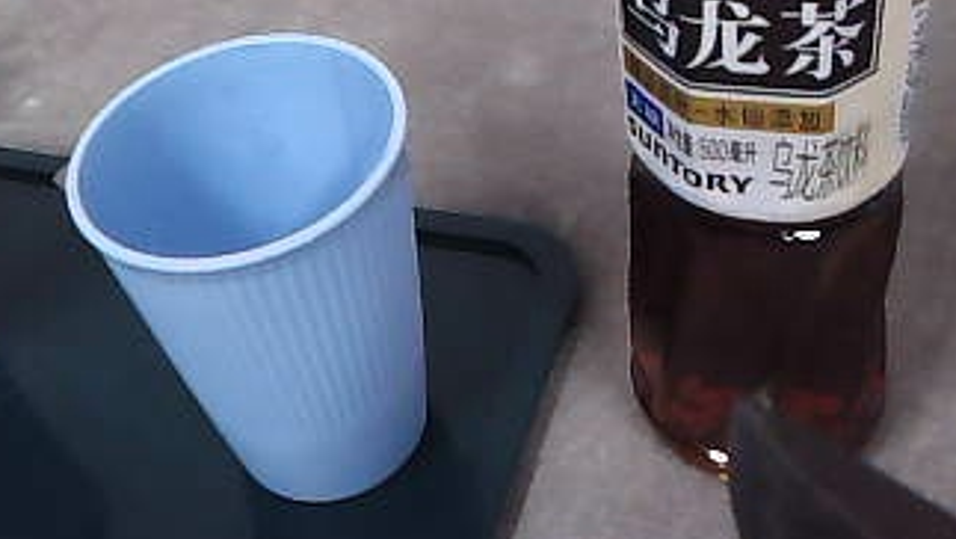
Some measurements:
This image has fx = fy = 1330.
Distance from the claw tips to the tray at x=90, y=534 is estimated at 0.26 meters.
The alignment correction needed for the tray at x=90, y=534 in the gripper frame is 0.06 meters to the left and 0.16 meters down.
